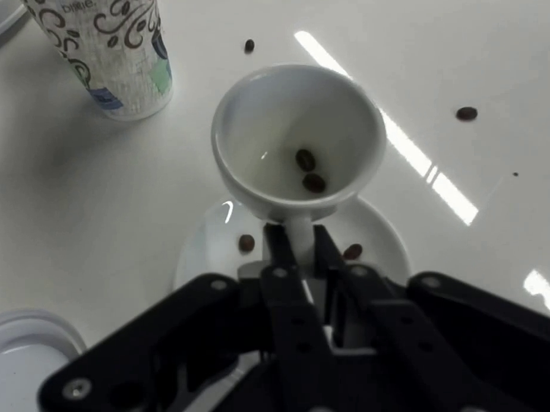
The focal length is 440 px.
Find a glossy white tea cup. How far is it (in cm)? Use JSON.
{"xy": [289, 124], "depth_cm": 18.6}
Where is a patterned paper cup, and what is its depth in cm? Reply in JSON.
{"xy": [117, 59], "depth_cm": 26.5}
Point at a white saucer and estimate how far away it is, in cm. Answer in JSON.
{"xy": [381, 237], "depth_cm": 23.2}
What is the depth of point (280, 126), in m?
0.187
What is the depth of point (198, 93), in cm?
33.5
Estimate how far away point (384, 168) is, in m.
0.268
